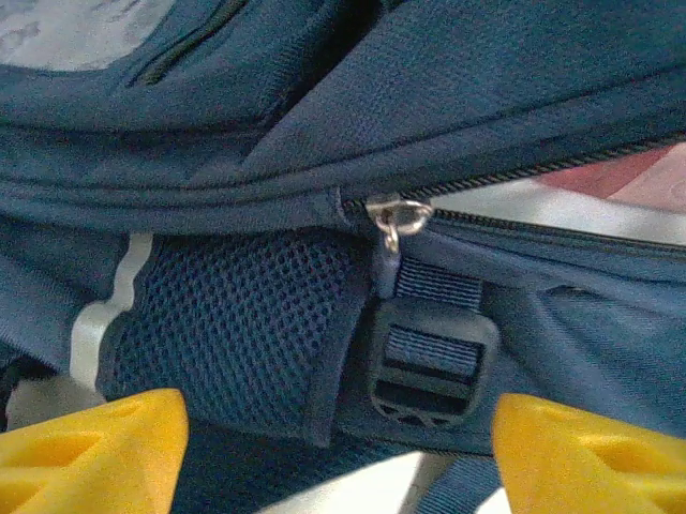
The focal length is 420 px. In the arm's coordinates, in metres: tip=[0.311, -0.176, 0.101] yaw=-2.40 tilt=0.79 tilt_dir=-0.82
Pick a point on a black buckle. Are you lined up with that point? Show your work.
Black buckle: at (429, 364)
Where the gripper would land, going straight down: (339, 413)
Offset right in the image ~ 0.022 m
Offset up in the image ~ 0.012 m
Image right, in the arm's axes = (cos(yaw), sin(yaw)) = (cos(-2.40), sin(-2.40)) = (-0.737, -0.675)
Image up, in the arm's axes = (-sin(yaw), cos(yaw)) = (0.675, -0.737)
Move = offset right * image right + offset up * image up = 0.022 * (-0.737, -0.675) + 0.012 * (0.675, -0.737) = (-0.008, -0.024) m
Target = tip + move = (0.311, -0.176) + (-0.008, -0.024) = (0.303, -0.200) m
Length of the move = sqrt((-0.008)**2 + (-0.024)**2) = 0.025 m
Lined up (within 0.02 m)? 0.025 >= 0.02, so no
